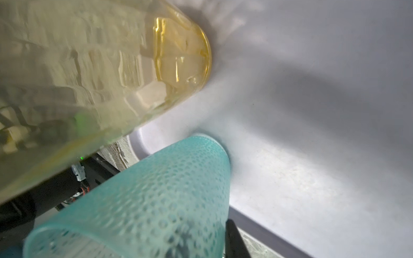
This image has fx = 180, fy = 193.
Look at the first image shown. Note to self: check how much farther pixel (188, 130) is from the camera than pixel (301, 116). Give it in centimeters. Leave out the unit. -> 4.3
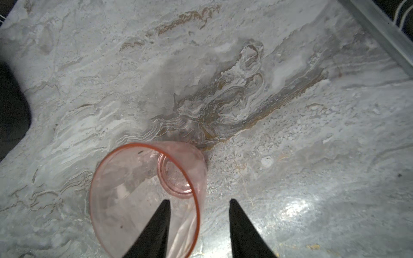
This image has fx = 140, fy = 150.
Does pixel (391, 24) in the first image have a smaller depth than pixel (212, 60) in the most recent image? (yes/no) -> yes
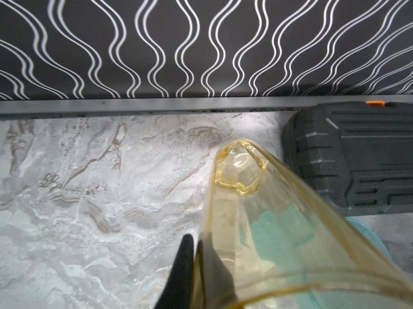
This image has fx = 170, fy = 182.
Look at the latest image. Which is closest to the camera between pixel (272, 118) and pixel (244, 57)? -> pixel (244, 57)
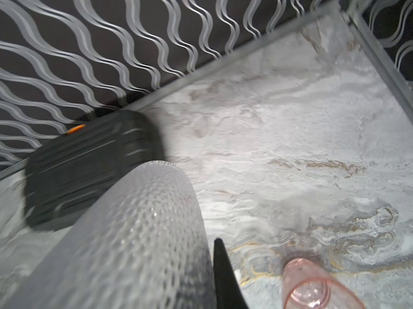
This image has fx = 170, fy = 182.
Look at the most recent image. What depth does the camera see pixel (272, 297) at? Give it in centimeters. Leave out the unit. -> 23.7
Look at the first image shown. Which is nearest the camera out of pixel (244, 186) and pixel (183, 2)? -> pixel (183, 2)
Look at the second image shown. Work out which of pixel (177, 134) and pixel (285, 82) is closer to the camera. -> pixel (285, 82)
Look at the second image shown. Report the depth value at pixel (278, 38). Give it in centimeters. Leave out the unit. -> 13.8
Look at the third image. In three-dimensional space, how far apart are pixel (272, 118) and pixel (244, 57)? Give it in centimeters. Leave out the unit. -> 10.7
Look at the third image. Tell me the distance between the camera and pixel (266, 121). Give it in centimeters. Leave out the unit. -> 29.2
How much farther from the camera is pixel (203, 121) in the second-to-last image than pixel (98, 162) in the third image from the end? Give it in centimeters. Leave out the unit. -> 9.0
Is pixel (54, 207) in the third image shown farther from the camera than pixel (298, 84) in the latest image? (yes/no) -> no
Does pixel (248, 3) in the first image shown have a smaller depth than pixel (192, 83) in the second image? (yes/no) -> yes
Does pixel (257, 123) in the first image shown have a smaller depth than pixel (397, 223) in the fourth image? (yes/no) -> yes
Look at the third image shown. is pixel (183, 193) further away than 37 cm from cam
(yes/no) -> no
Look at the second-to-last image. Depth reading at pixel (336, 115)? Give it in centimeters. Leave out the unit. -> 23.3
